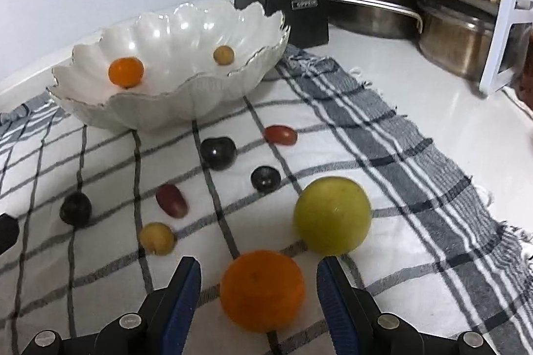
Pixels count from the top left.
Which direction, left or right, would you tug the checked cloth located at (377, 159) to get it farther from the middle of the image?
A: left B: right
B: right
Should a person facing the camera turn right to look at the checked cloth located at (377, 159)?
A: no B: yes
A: no
